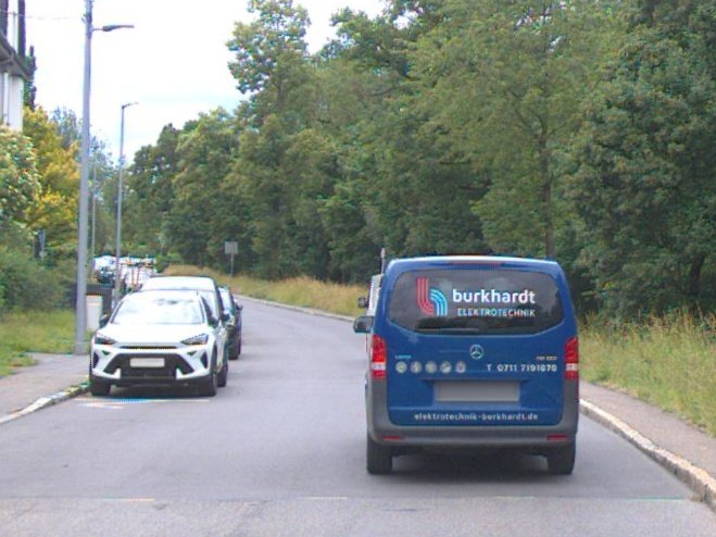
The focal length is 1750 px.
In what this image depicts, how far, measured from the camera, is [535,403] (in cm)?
1441

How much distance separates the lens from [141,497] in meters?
13.7

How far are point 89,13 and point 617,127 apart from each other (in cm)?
1214

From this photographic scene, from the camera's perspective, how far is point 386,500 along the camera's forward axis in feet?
44.2

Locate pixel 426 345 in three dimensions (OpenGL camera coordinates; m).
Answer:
(0.57, -0.60, -14.43)

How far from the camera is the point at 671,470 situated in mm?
15452

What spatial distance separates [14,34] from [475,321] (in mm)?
62798

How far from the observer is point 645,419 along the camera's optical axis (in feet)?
68.2

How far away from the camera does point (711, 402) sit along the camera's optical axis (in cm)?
2078

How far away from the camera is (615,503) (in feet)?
45.1

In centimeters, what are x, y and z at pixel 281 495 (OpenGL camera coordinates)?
(-58, -167, -1372)

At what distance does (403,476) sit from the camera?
1507 centimetres

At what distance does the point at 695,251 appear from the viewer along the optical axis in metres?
40.4

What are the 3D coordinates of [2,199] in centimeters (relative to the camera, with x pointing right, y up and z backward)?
(-1082, 201, -5600)
